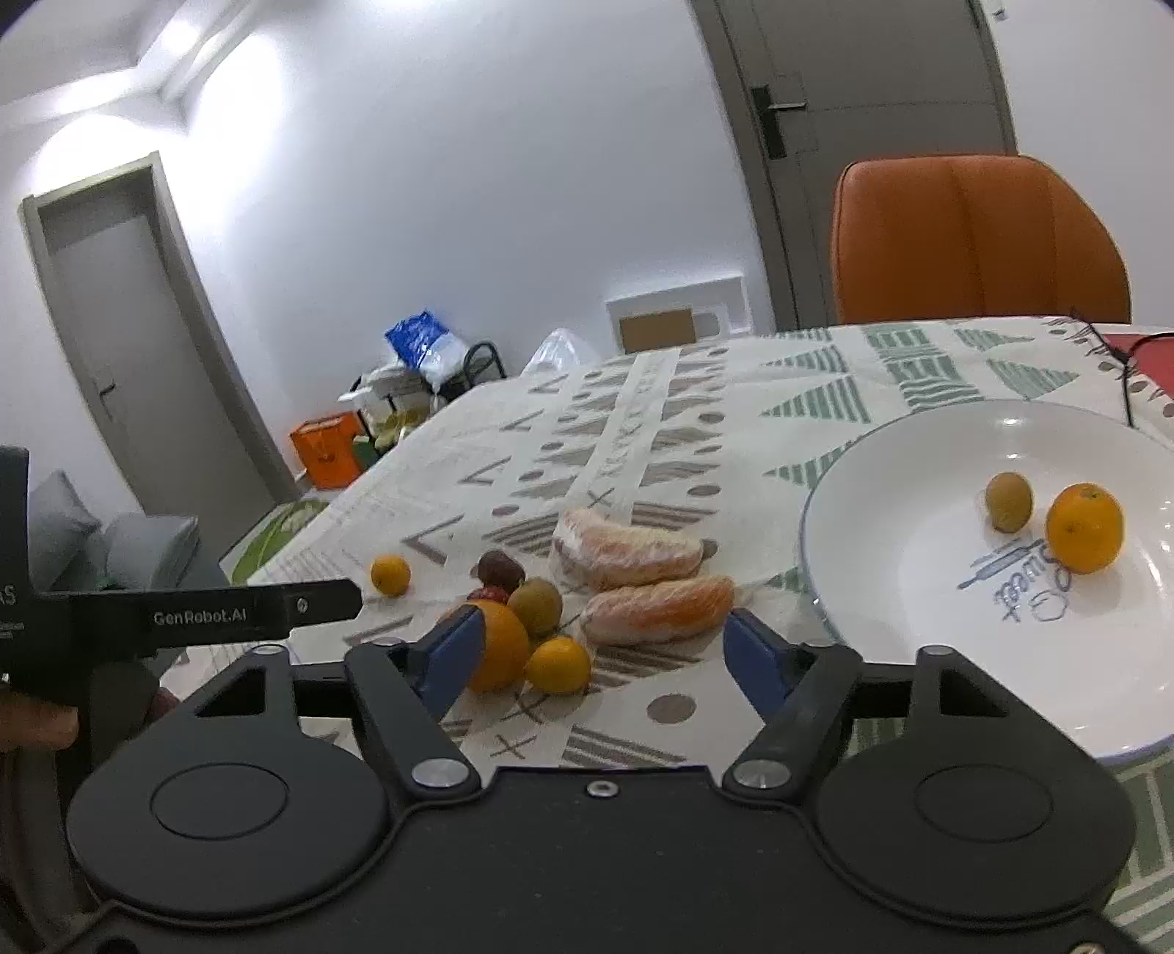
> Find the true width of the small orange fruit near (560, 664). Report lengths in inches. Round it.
Approximately 1 in.
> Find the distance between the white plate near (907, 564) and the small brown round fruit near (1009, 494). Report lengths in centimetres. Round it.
Approximately 6 cm.
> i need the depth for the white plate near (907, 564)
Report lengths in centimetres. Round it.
Approximately 21 cm.
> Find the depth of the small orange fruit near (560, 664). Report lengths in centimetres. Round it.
Approximately 21 cm.
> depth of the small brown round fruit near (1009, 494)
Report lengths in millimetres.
Approximately 195 mm.
